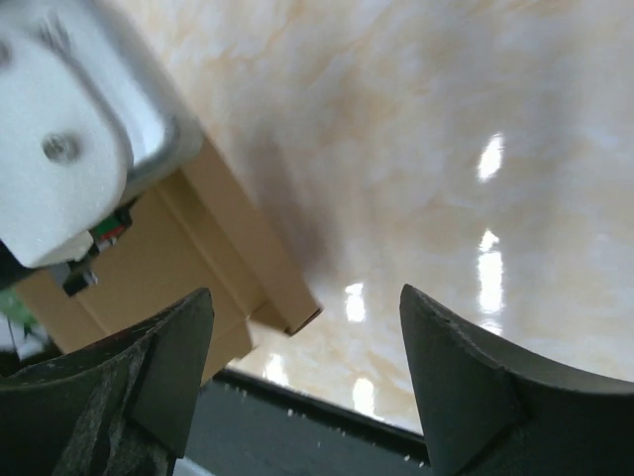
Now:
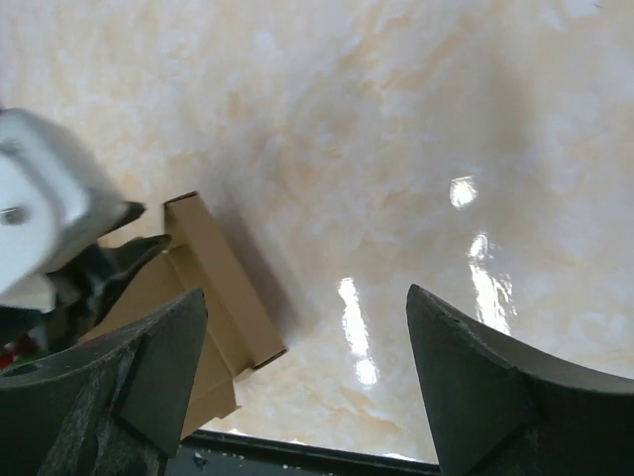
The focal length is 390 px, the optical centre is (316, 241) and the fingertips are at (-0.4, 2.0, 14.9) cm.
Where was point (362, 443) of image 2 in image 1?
[380, 410]
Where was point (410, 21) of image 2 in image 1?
out of view
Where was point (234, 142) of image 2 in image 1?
[289, 53]
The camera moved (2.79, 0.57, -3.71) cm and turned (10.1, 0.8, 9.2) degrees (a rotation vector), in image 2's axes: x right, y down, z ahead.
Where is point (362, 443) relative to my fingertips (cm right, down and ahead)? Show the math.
Same point in image 1: (380, 410)
Lens distortion: small
With the camera's turn undone = (380, 410) rotated by (-10.1, -0.8, -9.2) degrees = (415, 485)
Disparity in x = 415 - 362 = 53 px
Pixels from centre = 415 - 316 = 99 px
Depth = (focal length · move right - pixels from centre · move ahead) / disparity = (390 · 2.79 - 99 · (-3.71)) / 53 = (1088.1 - (-367.29)) / 53 = 1455.39 / 53 = 27.5 cm
Right of the camera ≈ 3.2 cm
Down from the camera ≈ 14.4 cm
Offset = (right, down, depth) - fingertips = (3.2, 14.4, 27.5) - (-0.4, 2.0, 14.9) = (3.6, 12.4, 12.6) cm
Between the fingers? no
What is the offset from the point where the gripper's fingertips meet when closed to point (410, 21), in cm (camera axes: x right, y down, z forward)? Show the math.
Same point in image 1: out of view, so can't triangulate
Estimated depth ≈ 21.7 cm
Right of the camera ≈ 5.3 cm
Down from the camera ≈ -12.4 cm
Offset = (right, down, depth) - fingertips = (5.3, -12.4, 21.7) - (-0.4, 2.0, 14.9) = (5.7, -14.4, 6.8) cm
Between the fingers? no
